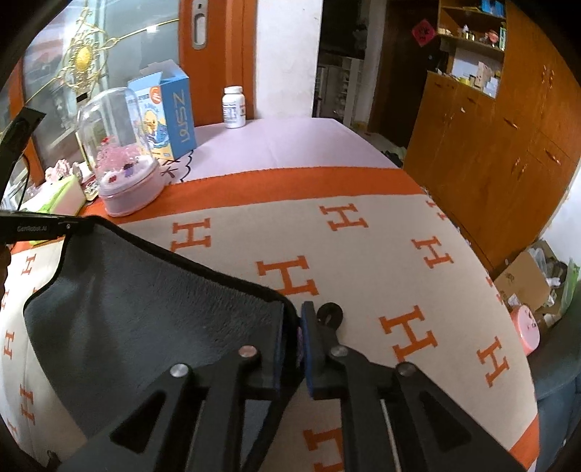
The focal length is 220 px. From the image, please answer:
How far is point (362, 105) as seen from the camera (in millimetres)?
2532

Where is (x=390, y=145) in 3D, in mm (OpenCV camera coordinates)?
(1262, -1330, 2416)

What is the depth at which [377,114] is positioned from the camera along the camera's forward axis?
8.192ft

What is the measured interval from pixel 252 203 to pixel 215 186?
0.070m

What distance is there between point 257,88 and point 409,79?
2.450m

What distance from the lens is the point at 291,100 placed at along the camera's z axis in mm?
509

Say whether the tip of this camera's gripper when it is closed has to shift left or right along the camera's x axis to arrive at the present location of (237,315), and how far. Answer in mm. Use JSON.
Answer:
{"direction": "left", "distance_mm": 40}

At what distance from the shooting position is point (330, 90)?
243.7 centimetres

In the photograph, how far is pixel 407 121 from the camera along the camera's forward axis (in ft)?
6.618

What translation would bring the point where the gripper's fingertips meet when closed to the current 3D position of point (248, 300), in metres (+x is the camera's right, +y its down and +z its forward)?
(-0.034, 0.002, 0.035)

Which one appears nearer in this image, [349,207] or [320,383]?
[320,383]

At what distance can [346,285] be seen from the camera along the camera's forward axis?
197mm

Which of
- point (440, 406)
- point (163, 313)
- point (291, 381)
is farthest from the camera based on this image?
point (163, 313)

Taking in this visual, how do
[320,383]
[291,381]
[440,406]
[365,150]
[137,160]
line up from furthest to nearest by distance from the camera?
1. [365,150]
2. [137,160]
3. [291,381]
4. [320,383]
5. [440,406]

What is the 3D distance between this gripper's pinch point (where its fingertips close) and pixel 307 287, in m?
0.067

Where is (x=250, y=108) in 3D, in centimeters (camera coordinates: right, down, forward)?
(-10.7, -37.0, 49.4)

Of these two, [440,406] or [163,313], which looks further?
[163,313]

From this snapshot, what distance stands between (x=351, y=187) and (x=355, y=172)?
5.3 centimetres

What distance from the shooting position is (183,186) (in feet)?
0.954

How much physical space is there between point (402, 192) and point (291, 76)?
431mm

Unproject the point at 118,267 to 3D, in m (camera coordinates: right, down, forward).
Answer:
(-0.176, 0.018, 0.176)

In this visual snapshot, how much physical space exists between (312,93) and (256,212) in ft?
1.558

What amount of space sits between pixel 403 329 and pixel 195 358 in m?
0.169

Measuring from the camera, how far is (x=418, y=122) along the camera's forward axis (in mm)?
1513

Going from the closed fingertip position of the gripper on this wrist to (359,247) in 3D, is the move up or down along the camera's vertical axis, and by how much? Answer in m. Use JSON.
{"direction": "up", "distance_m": 0.039}

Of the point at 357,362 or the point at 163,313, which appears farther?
the point at 163,313

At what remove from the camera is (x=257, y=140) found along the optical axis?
0.405m
